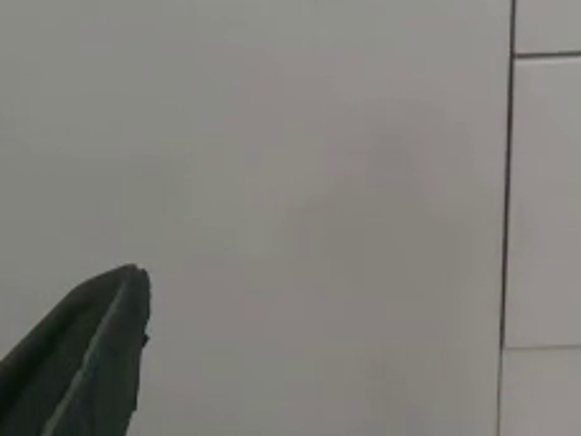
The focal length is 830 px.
Seen from the camera, the surface at (511, 366) lies at a depth of 22.5 inches.
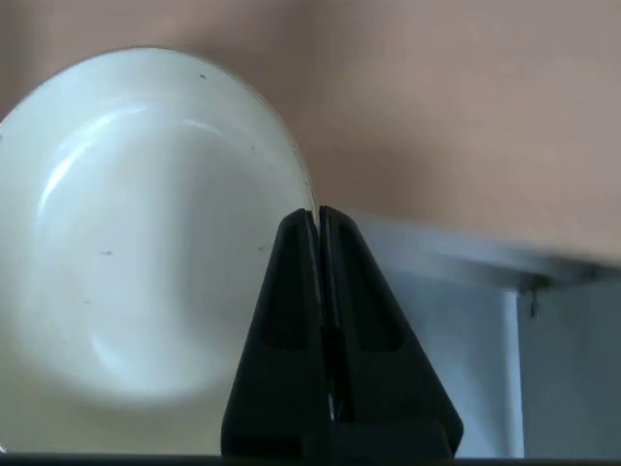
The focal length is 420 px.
Seen from the camera, the surface at (221, 379) lies at a depth of 6.0 inches.
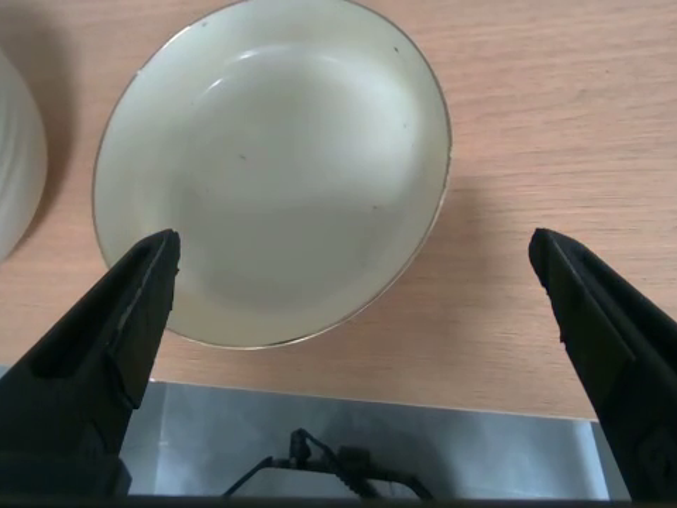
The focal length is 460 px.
Seen from the camera, the surface at (14, 281) lies at a depth of 8.9 inches.
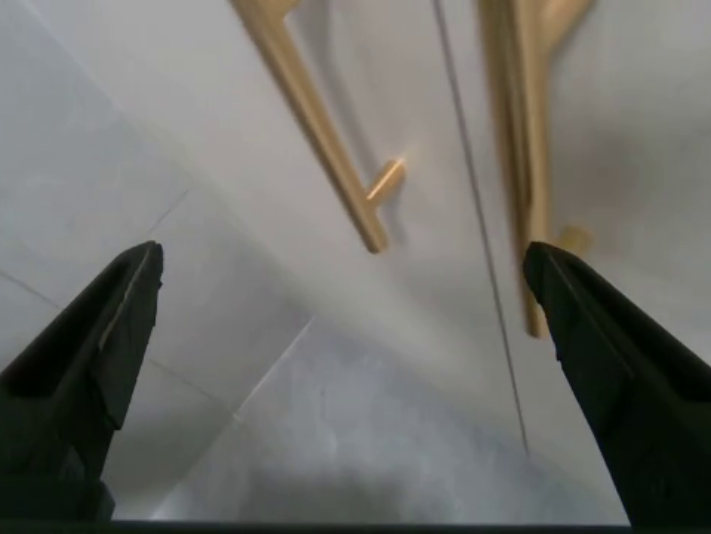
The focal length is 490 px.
Seen from the camera, the surface at (329, 381) lies at a depth of 32.8 inches.
